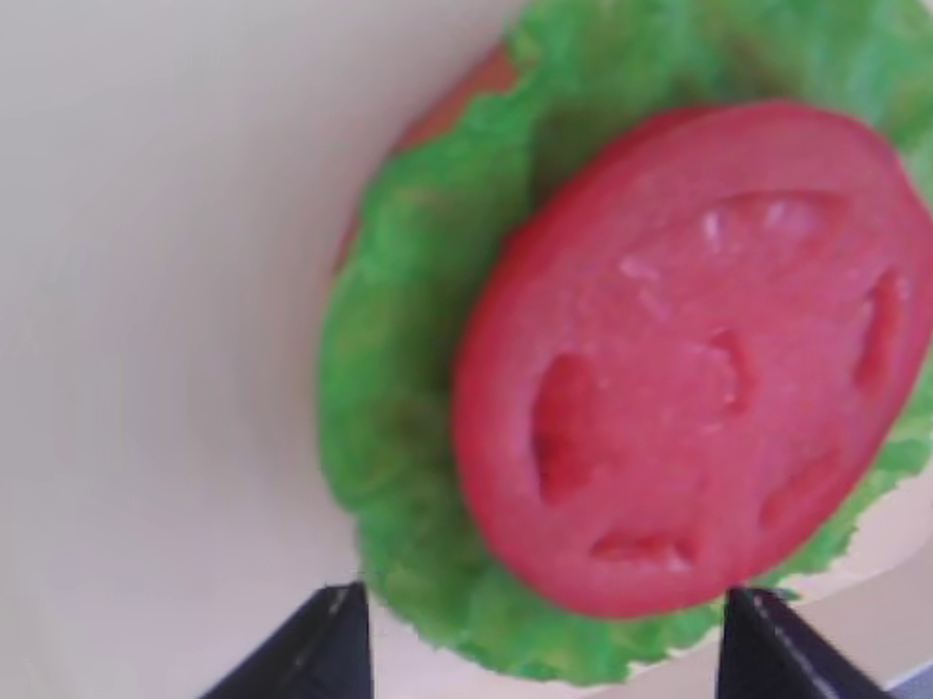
### Does the tomato slice surpass 1.6in in width?
yes

### Quick one: depth of the tomato slice? A rough figure will do.
around 5in

